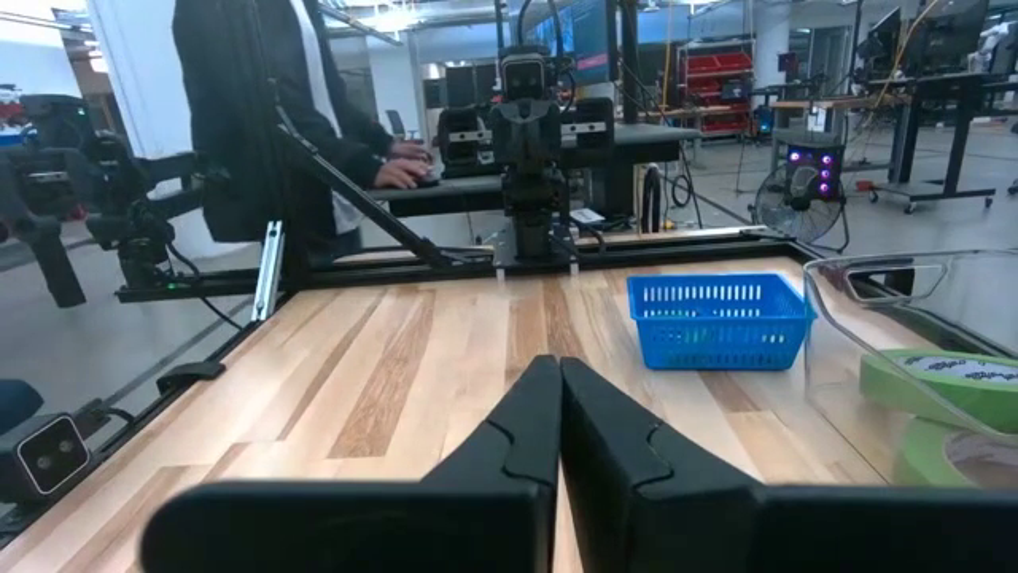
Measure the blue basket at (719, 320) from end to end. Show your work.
Real span: about 13.8 cm
Edge pixels: (637, 322), (807, 322)
Span in pixels = 807 - 637 = 170 px
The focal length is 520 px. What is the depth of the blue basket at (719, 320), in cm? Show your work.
Distance from the camera = focal length * real span / span in pixels = 520 * 13.8 / 170 = 42.2 cm
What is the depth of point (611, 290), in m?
0.675
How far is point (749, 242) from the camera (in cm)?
75.9
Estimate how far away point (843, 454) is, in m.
0.345
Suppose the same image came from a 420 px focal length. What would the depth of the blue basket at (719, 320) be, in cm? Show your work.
Distance from the camera = focal length * real span / span in pixels = 420 * 13.8 / 170 = 34.1 cm
